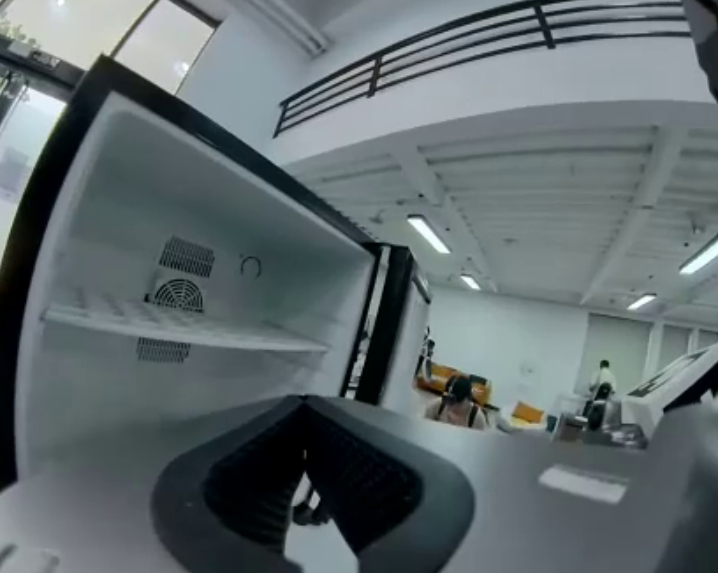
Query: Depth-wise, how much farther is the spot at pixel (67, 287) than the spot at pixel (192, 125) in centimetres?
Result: 5.3
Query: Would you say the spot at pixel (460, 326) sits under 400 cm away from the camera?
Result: No
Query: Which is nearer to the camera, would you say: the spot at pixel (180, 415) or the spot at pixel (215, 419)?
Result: spot at pixel (180, 415)
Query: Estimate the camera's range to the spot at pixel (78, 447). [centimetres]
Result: 21.1
